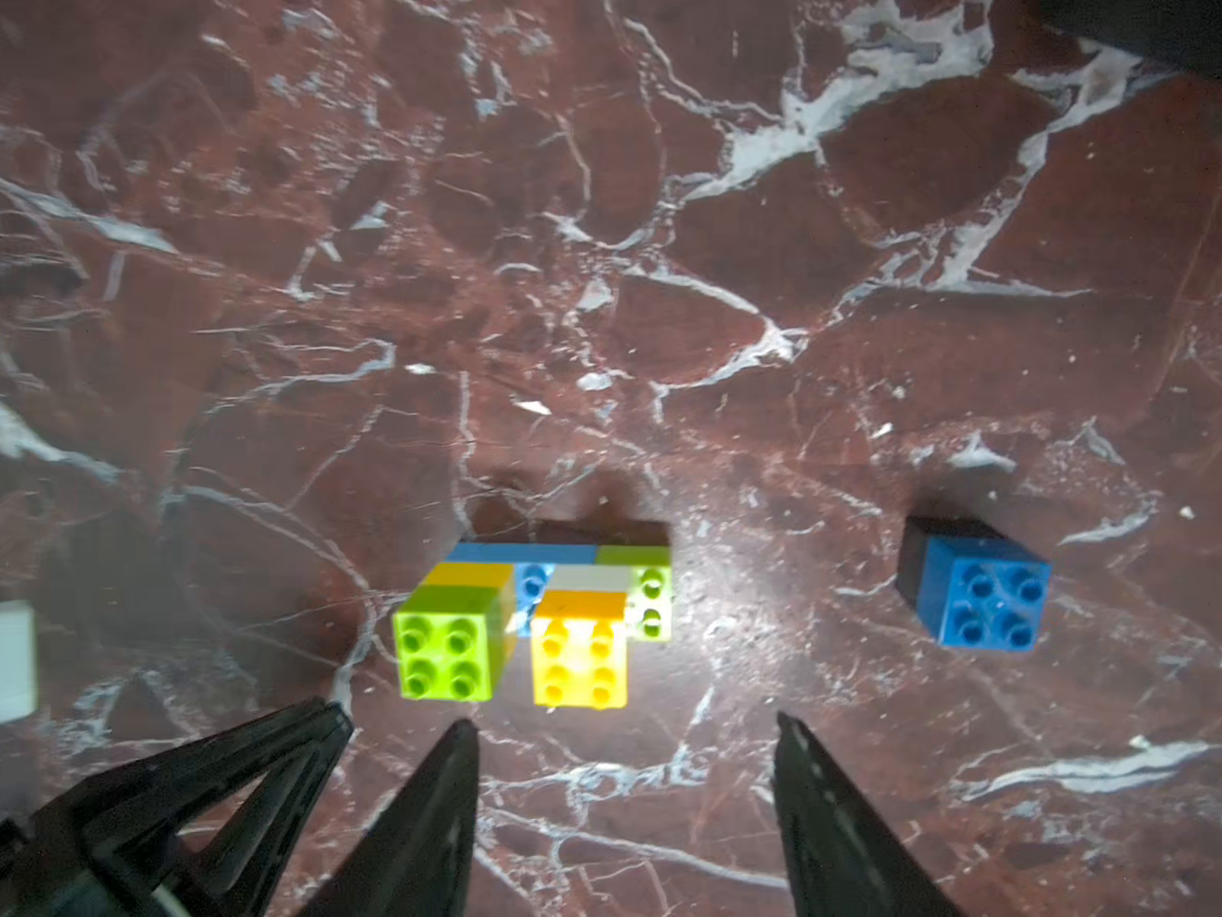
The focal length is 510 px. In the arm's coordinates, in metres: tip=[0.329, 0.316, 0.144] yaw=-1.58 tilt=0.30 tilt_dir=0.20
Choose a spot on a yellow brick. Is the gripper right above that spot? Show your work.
Yellow brick: at (578, 632)
Spot straight below the gripper: (648, 520)
Gap right in the picture ≈ -0.022 m
Gap up in the picture ≈ -0.020 m
Picture right, in the arm's axes = (cos(yaw), sin(yaw)) = (cos(-1.58), sin(-1.58)) = (-0.009, -1.000)
Picture up, in the arm's axes = (-sin(yaw), cos(yaw)) = (1.000, -0.009)
Move = gap right × picture right + gap up × picture up = -0.022 × (-0.009, -1.000) + (-0.020) × (1.000, -0.009) = (-0.020, 0.022) m
Goal = tip + move = (0.329, 0.316) + (-0.020, 0.022) = (0.309, 0.338) m
Length of the move = √((-0.020)² + 0.022²) = 0.030 m
Lined up (within 0.02 m)? 0.030 ≥ 0.02, so no
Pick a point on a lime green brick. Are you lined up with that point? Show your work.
Lime green brick: at (450, 638)
Spot straight below the gripper: (648, 520)
Gap right in the picture ≈ -0.066 m
Gap up in the picture ≈ -0.023 m
Picture right, in the arm's axes = (cos(yaw), sin(yaw)) = (cos(-1.58), sin(-1.58)) = (-0.009, -1.000)
Picture up, in the arm's axes = (-sin(yaw), cos(yaw)) = (1.000, -0.009)
Move = gap right × picture right + gap up × picture up = -0.066 × (-0.009, -1.000) + (-0.023) × (1.000, -0.009) = (-0.022, 0.066) m
Goal = tip + move = (0.329, 0.316) + (-0.022, 0.066) = (0.307, 0.382) m
Length of the move = √((-0.022)² + 0.066²) = 0.070 m
Lined up (within 0.02 m)? 0.070 ≥ 0.02, so no
